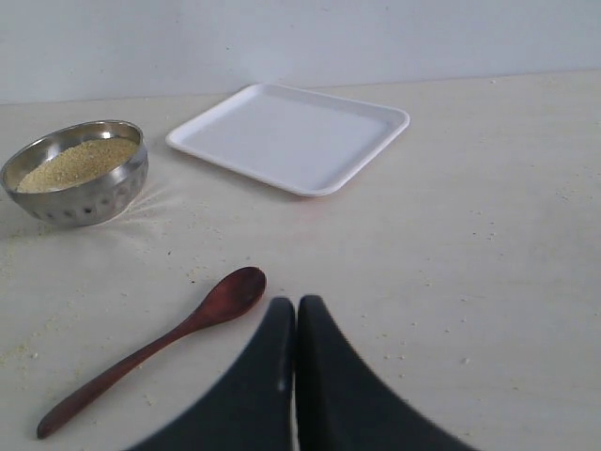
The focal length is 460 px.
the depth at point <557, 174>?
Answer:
Depth: 0.440 metres.
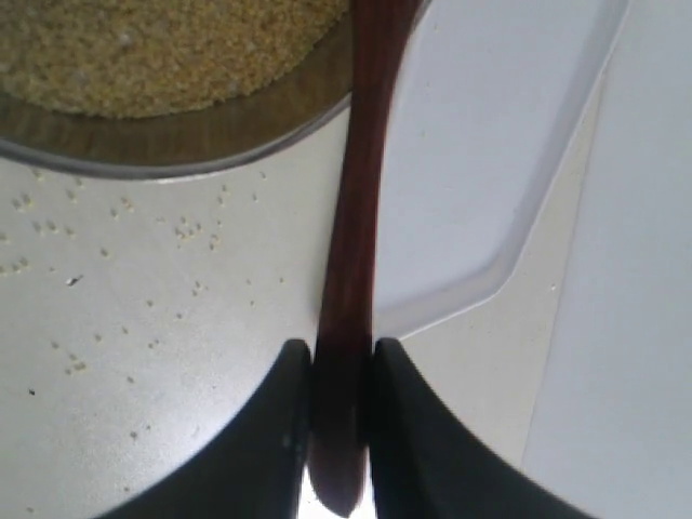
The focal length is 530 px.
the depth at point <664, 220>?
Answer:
Depth: 0.405 metres.
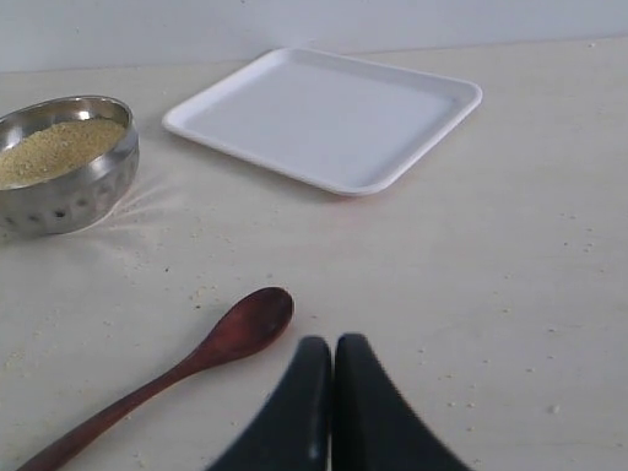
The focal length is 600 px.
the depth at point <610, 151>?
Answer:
Depth: 0.454 metres.
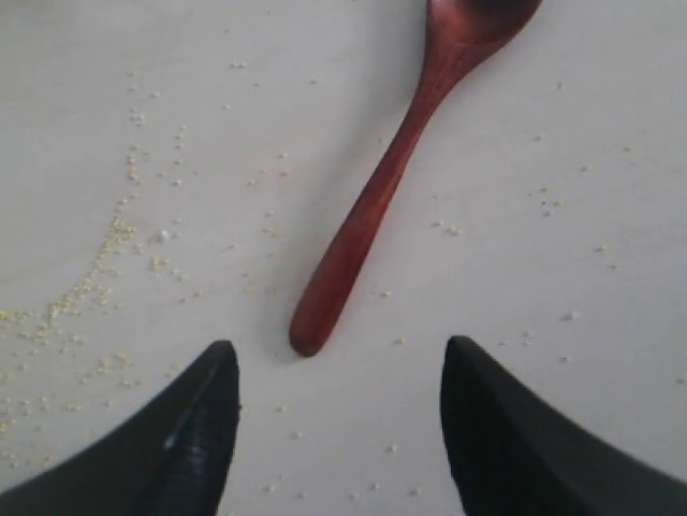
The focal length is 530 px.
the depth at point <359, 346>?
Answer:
Depth: 0.190 metres.
